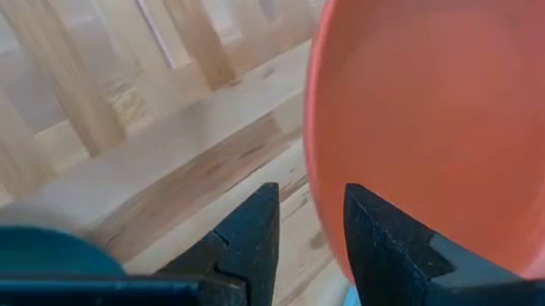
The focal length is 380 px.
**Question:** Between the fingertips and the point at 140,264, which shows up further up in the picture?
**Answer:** the fingertips

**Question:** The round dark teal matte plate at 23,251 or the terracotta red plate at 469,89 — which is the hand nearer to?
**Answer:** the terracotta red plate

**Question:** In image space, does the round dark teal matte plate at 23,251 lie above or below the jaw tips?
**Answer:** below

